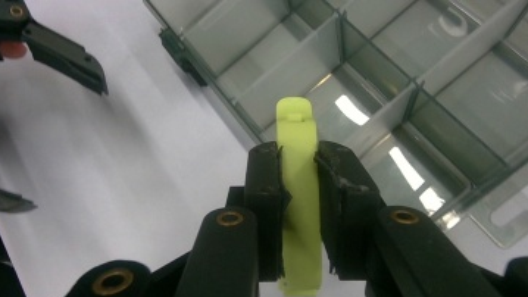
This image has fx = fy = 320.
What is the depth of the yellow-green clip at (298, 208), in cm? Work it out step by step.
Physical span ≈ 6.1 cm
Edges: (296, 97), (301, 295)
Span in the image = √((301 - 296)² + (295 - 97)²) = 198 px
Distance = focal length · physical span / span in the image = 320 · 6.1 / 198 = 9.9 cm
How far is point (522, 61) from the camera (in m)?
0.16
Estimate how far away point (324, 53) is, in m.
0.17
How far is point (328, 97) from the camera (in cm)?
18.2
